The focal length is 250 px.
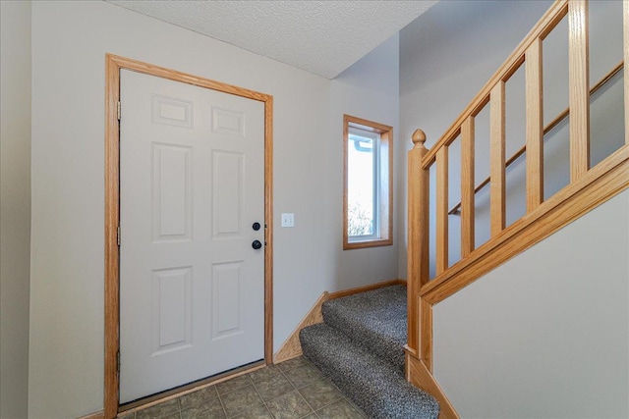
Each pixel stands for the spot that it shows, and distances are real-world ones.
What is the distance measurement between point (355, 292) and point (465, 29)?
272 centimetres

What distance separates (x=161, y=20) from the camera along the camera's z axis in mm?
1587

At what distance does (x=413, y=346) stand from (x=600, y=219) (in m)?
1.04

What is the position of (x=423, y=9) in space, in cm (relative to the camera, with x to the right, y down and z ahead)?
(63, -117, 148)

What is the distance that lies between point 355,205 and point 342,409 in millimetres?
1737

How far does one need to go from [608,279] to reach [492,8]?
247 cm

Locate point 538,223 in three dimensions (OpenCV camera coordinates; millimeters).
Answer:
(896, 55, 1016)

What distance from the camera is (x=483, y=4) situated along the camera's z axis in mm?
2258

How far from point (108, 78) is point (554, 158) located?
2.93 metres

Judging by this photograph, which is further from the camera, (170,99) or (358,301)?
(358,301)

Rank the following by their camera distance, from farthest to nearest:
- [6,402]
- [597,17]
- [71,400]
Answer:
[597,17] > [71,400] > [6,402]

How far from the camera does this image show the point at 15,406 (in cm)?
113

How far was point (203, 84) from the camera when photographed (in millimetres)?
1714

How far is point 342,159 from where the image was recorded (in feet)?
7.98

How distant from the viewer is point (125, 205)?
4.91 ft

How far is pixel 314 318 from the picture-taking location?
2.19 m

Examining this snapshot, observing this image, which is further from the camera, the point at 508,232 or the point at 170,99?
the point at 170,99

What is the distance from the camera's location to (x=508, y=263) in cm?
109

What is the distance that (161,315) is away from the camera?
5.23ft

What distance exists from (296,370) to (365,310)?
2.25 feet

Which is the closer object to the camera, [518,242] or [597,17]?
[518,242]

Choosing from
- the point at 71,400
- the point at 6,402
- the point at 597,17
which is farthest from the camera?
the point at 597,17

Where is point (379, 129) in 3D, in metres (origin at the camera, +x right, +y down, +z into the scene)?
(0.71, -0.87, 2.74)
